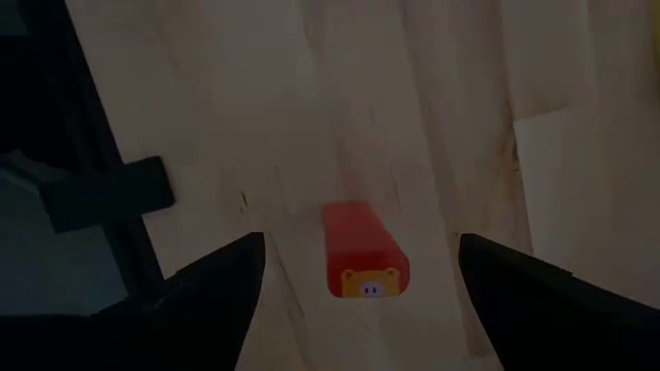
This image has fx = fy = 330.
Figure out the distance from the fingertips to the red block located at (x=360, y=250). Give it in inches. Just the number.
0.2
